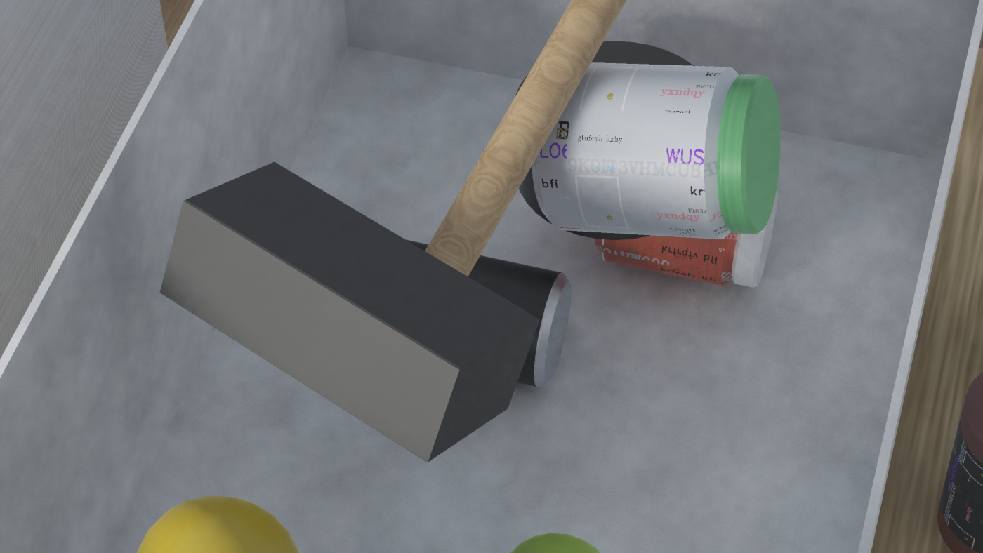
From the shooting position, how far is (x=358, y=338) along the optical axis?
1039 millimetres

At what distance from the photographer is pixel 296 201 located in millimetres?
1099

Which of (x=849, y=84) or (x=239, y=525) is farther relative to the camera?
(x=849, y=84)

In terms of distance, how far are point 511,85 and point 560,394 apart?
24.9 centimetres

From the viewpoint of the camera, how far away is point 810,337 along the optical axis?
1.304m

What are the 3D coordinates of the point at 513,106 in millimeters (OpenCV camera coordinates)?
(11, -86, 1133)

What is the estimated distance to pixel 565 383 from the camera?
1.286 meters

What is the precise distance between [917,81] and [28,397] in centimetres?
58.1

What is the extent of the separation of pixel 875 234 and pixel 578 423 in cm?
22.9

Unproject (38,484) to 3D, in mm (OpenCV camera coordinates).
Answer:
(-221, 101, 1095)

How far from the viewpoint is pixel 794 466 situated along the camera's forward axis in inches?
49.07

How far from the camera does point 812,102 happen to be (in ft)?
4.543

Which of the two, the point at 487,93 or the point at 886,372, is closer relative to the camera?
the point at 886,372

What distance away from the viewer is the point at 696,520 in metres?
1.225

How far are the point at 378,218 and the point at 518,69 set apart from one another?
146 millimetres

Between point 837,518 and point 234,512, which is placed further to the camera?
point 837,518

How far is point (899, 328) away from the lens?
1.308 meters
